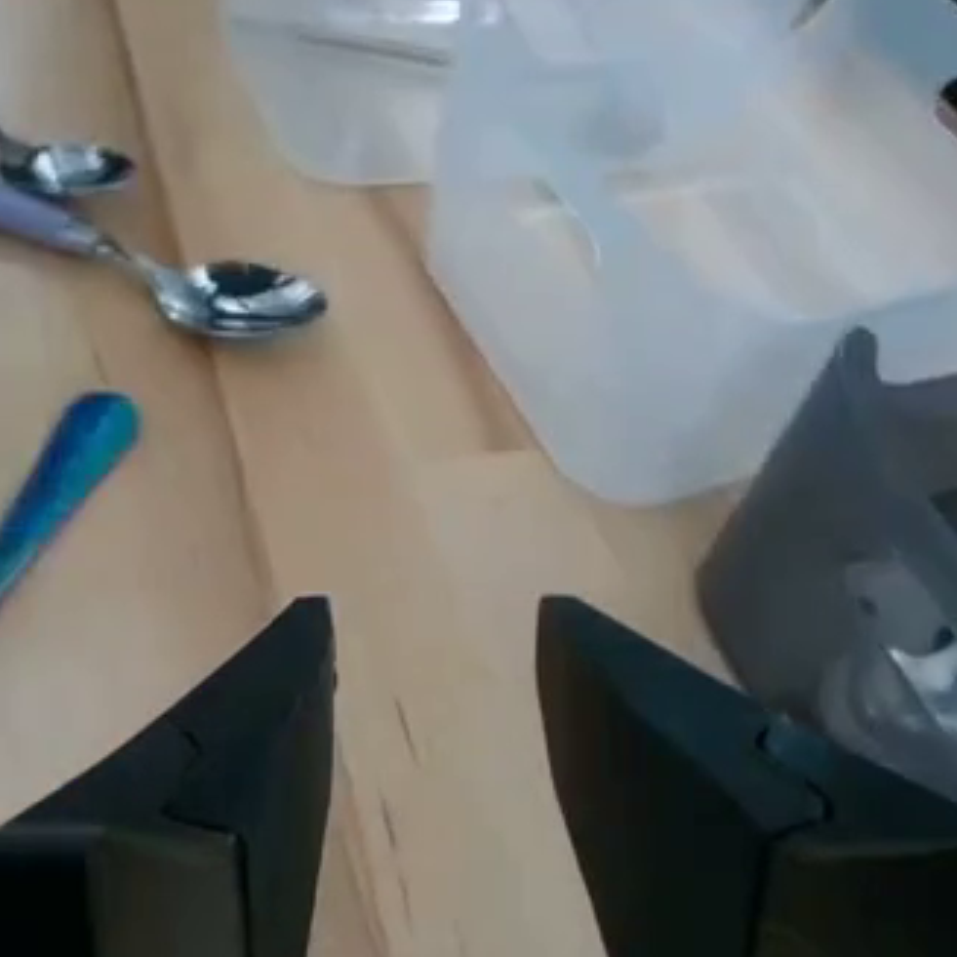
Prompt: How far is the rainbow spoon at x=95, y=431 displaced sideways from the gripper fingers in centimeters? Just the number. Count right as positive.
Response: -8.0

Prompt: What lateral correction lines the TCP up with the silver spoon at x=62, y=171 in centimeters? Just the number. Positive means right.
Response: -10.2

Prompt: Vertically, in the tool's frame, how far is it from the tool tip's line to the silver spoon at x=62, y=171 in centimeters? Just the number. Count up as positive.
Response: +3.8

Prompt: Along the direction of approach, how far does the rainbow spoon at x=95, y=431 lie ahead of the tips in centimeters? Just the number.
Response: 13.9

Prompt: Work out how far the silver spoon at x=62, y=171 is from the camera's viewpoint. (in centimeters) Just the number.
Response: 29.1

